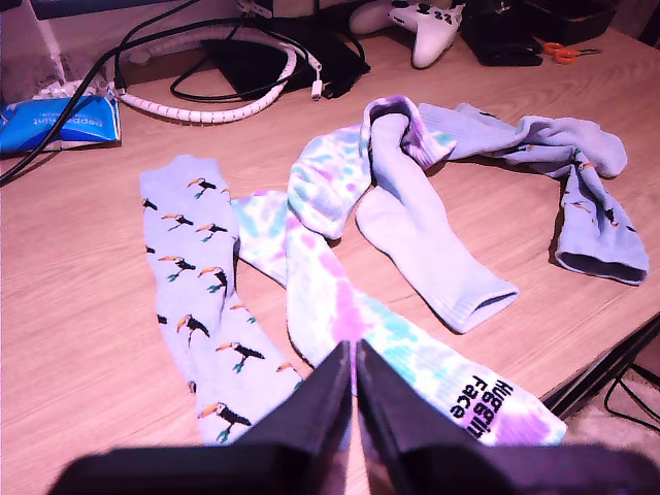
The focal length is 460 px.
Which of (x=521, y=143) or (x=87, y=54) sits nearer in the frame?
(x=521, y=143)

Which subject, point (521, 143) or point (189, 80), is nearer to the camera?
point (521, 143)

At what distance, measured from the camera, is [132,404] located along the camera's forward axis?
0.999 feet

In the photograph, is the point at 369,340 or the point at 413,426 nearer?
the point at 413,426

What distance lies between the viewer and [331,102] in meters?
0.566

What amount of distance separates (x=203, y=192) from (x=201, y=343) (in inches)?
6.08

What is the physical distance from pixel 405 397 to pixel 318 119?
482 mm

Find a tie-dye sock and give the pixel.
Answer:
[361,330]

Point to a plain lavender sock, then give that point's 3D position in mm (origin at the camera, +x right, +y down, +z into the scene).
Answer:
(424, 249), at (77, -4, 410)

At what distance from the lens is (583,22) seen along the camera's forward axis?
68.3 cm

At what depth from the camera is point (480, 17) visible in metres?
0.697

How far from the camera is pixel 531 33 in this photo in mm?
715

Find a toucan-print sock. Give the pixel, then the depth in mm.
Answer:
(195, 298), 327 mm

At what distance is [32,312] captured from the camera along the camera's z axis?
13.65 inches

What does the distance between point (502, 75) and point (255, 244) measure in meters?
0.444

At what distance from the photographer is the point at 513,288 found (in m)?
0.375

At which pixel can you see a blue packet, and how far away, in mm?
(93,121), 476 mm

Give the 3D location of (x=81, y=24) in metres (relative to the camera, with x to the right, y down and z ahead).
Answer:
(-0.296, -0.266, 0.543)

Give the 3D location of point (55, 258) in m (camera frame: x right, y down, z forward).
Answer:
(-0.230, 0.004, 0.382)

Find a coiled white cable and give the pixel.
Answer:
(211, 114)

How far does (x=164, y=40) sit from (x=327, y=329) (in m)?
0.481

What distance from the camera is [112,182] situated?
44.9 centimetres
